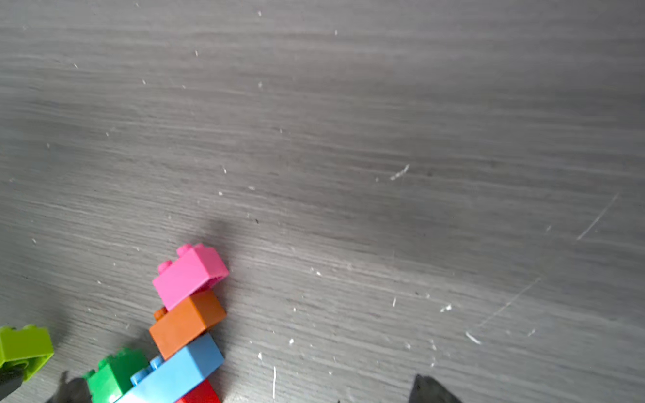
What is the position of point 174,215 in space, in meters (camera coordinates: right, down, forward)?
(-0.103, 0.009, 0.208)

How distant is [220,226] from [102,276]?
0.320 feet

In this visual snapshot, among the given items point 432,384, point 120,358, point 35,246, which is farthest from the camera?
point 35,246

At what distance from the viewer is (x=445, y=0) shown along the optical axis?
0.680 ft

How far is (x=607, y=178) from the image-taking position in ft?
0.62

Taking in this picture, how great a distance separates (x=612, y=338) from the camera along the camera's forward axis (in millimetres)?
179

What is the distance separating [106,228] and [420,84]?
8.92 inches

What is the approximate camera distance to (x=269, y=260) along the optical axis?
0.20 m

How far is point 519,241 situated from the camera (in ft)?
0.62

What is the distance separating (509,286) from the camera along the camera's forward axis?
0.610 ft

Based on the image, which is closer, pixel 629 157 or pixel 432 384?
pixel 432 384

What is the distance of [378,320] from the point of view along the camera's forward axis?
0.620ft

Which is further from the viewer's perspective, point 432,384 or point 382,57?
point 382,57

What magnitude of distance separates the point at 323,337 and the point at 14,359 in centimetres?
19.8

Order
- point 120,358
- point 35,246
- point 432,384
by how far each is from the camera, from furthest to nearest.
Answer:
point 35,246 → point 120,358 → point 432,384

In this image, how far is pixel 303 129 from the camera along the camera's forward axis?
0.677 ft

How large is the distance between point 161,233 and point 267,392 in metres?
0.12

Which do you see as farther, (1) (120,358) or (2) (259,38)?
(2) (259,38)

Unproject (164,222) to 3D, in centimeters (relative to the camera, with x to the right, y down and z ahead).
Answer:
(-11.0, 1.3, 20.9)

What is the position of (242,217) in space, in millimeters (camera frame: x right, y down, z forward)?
(-53, 10, 204)

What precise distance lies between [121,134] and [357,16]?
0.18 meters

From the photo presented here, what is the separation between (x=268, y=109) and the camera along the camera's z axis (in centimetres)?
21.0

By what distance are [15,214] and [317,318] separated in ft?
0.83
